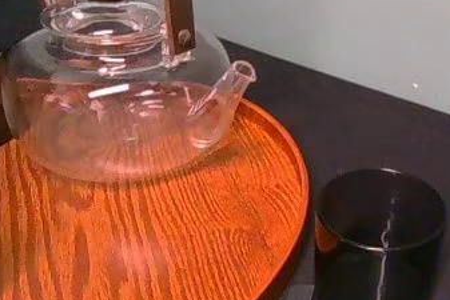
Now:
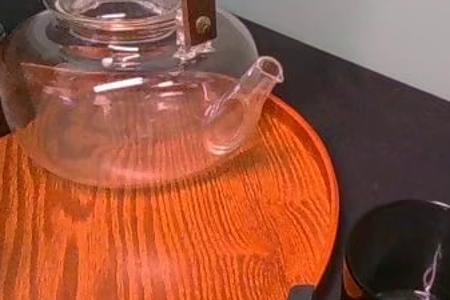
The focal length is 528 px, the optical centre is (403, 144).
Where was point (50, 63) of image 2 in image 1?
[47, 75]
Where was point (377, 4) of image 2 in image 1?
[331, 15]
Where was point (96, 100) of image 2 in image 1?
[91, 105]
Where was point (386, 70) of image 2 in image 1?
[342, 73]
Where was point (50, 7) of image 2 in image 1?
[46, 26]
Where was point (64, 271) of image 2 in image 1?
[76, 250]
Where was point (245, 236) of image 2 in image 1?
[229, 215]
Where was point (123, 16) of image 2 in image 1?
[111, 33]
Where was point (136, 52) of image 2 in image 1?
[123, 63]
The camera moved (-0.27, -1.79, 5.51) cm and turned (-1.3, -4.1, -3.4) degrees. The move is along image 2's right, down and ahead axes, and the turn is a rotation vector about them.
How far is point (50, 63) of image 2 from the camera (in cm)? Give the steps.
In image 1: (47, 75)
Lens distortion: too large to triangulate
Depth ≈ 26.3 cm
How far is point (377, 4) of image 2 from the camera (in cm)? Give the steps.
In image 1: (331, 15)
Lens distortion: small
Corrected for the turn = (331, 15) rotated by (1.3, 4.1, 3.4) degrees = (377, 0)
Parallax in y = 0 - 4 = -4 px, too small to triangulate
Depth ≈ 45.6 cm
